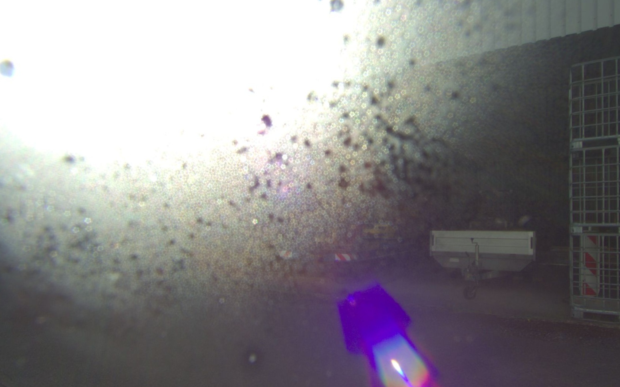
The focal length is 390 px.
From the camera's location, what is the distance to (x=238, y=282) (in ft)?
28.8

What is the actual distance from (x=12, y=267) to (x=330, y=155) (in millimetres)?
13415

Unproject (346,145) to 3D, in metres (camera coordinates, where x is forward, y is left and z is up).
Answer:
(17.86, -1.66, 2.06)

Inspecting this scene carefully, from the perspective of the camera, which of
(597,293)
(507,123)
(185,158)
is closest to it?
(597,293)

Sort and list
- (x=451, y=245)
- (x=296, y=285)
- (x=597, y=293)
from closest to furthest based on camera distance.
1. (x=597, y=293)
2. (x=451, y=245)
3. (x=296, y=285)

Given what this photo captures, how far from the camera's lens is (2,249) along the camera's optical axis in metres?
13.7

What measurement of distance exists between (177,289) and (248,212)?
3.27 meters

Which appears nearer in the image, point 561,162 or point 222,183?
point 561,162

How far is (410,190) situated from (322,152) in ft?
18.1

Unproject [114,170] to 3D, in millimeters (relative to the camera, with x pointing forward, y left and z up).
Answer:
(26897, 13347, 1461)

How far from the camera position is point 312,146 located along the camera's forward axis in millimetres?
18009

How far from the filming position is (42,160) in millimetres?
23552

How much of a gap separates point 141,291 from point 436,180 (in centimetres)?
1637

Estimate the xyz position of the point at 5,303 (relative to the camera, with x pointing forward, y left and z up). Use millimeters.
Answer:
(6876, 5407, -1885)

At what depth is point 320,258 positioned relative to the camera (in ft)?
28.1

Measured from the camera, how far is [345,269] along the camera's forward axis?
1083 centimetres

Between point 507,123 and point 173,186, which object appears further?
point 173,186

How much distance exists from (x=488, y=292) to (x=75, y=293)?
27.0ft

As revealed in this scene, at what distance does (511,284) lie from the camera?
27.8ft

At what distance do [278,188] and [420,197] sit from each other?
13.1m

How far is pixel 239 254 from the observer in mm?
11360

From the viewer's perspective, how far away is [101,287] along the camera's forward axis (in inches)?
338

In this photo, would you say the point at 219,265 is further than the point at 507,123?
No
